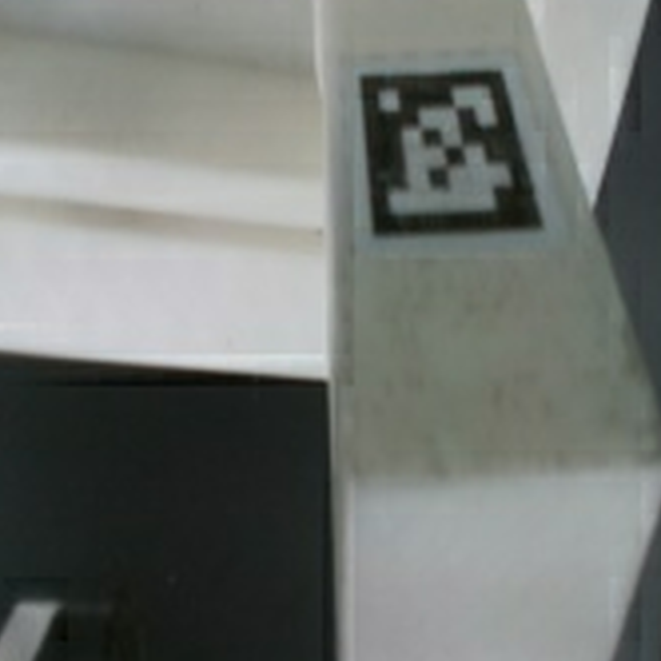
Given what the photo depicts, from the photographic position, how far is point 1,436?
20.1 cm

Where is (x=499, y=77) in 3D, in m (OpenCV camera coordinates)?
(0.024, -0.020, 0.089)

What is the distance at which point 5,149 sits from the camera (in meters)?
0.129

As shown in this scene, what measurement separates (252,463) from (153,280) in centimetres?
7.9

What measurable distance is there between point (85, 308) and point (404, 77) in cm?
8.6

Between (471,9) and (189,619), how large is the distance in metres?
0.191

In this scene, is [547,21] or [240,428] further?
[240,428]

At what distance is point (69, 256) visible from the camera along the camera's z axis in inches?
5.42

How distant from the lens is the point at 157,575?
0.767 ft

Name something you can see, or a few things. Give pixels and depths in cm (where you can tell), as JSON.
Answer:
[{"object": "leg", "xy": [467, 356]}, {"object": "panel", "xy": [109, 236], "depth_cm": 13.6}]

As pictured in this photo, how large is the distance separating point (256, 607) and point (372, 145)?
0.183m

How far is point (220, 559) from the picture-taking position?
23.2cm

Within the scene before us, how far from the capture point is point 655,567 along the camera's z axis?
249mm

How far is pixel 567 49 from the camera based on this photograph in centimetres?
12.2

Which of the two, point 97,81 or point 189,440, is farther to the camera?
point 189,440

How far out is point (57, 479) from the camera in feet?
0.690

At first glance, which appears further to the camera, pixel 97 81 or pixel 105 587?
pixel 105 587

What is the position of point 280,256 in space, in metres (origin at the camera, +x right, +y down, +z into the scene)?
(-0.011, -0.009, 0.140)
